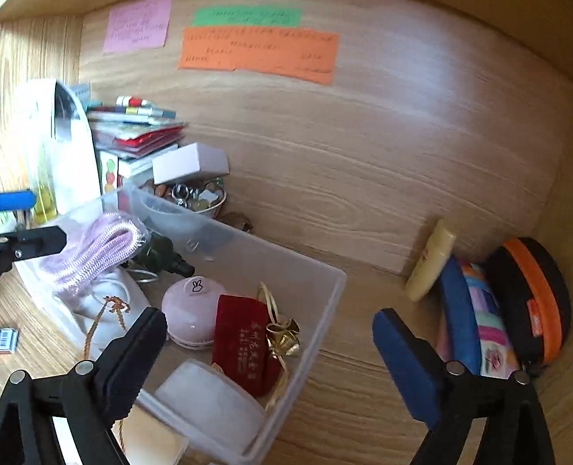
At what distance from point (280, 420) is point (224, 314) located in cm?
10.2

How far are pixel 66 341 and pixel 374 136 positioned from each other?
1.253 ft

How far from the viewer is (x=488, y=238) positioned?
0.930 feet

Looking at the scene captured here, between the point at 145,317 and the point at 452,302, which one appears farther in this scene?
the point at 452,302

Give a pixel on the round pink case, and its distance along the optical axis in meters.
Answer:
(194, 311), 0.191 meters

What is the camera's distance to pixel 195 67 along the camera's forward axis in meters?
0.296

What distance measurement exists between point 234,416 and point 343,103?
304mm

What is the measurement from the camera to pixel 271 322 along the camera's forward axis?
20.6 cm

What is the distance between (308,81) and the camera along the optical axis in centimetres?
27.4

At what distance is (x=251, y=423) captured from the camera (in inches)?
4.46

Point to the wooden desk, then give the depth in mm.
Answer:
(359, 406), 182 mm

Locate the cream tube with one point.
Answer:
(432, 263)

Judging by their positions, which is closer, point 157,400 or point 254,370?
point 157,400

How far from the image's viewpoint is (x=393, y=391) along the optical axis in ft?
0.647

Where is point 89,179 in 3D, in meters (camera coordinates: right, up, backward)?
(-0.247, 0.070, -0.269)

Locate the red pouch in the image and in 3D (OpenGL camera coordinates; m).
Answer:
(242, 341), at (-0.032, -0.080, -0.185)

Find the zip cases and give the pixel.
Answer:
(534,298)

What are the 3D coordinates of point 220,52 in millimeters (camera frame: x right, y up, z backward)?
(-80, 230, -280)

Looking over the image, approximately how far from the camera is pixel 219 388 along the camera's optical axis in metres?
0.120

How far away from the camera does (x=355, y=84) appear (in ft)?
0.859

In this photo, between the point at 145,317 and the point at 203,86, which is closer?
the point at 145,317

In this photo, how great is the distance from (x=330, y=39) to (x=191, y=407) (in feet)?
1.137
